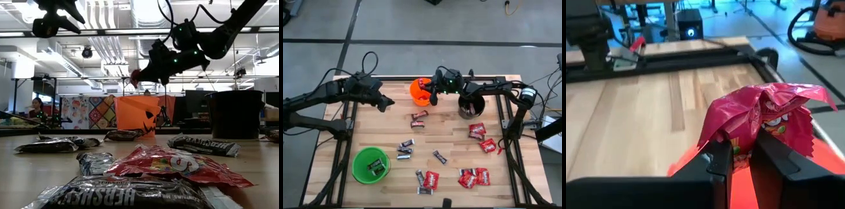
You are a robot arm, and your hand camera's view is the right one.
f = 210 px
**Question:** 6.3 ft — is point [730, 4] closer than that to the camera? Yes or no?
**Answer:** No

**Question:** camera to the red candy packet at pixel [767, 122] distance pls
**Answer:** 0.3 ft

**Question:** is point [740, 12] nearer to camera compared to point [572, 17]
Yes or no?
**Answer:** No

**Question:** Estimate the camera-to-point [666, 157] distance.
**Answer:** 1.0 ft

